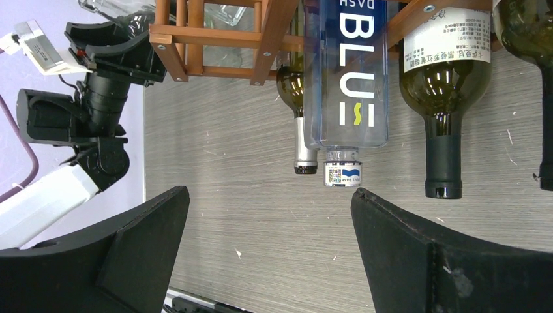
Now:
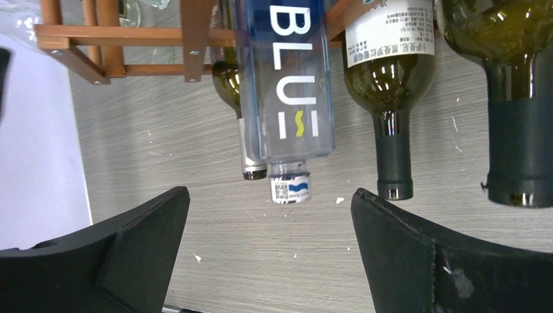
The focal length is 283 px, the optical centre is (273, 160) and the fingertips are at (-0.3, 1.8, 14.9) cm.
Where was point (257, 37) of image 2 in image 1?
[326, 39]
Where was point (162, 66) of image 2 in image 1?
[233, 69]
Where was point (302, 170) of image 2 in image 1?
[355, 159]
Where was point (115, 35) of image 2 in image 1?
[207, 35]
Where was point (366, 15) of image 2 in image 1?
[425, 26]
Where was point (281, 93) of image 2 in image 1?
[343, 86]
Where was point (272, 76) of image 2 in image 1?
[337, 71]
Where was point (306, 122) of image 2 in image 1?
[364, 113]
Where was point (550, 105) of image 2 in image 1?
out of view
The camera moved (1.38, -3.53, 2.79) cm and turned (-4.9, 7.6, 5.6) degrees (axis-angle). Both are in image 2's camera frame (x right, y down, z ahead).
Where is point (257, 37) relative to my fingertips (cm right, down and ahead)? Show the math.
In image 1: (326, 39)
Lens distortion: small
Corrected for the turn = (326, 39) rotated by (4.9, -7.6, -5.6) degrees = (276, 8)
Disparity in y = 8 - 37 = -29 px
Pixels from centre = 8 - 160 = -152 px
Depth = (focal length * move down - pixels from centre * move ahead) / disparity = (283 * (-3.53) - (-152) * 2.79) / (-29) = (-998.99 - (-424.08)) / (-29) = -574.91 / (-29) = 19.8 cm
Right of the camera = (x - centre x) * depth / focal length = (257 - 273) * 19.8 / 283 = -1.1 cm
Down from the camera = (y - centre y) * depth / focal length = (37 - 160) * 19.8 / 283 = -8.6 cm
From the fingertips = (right, down, depth) - fingertips = (-1.1, -8.6, 19.8) - (-0.3, 1.8, 14.9) = (-0.8, -10.4, 4.9) cm
Between the fingers? no
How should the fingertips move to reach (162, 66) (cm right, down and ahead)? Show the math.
In image 1: (233, 69)
Lens distortion: small
Corrected for the turn = (233, 69) rotated by (4.9, -7.6, -5.6) degrees = (181, 45)
Disparity in y = 45 - 66 = -21 px
Pixels from centre = 45 - 160 = -115 px
Depth = (focal length * move down - pixels from centre * move ahead) / disparity = (283 * (-3.53) - (-115) * 2.79) / (-21) = (-998.99 - (-320.85)) / (-21) = -678.14 / (-21) = 32.3 cm
Right of the camera = (x - centre x) * depth / focal length = (162 - 273) * 32.3 / 283 = -12.7 cm
Down from the camera = (y - centre y) * depth / focal length = (66 - 160) * 32.3 / 283 = -10.7 cm
From the fingertips = (right, down, depth) - fingertips = (-12.7, -10.7, 32.3) - (-0.3, 1.8, 14.9) = (-12.4, -12.5, 17.4) cm
Between the fingers? no
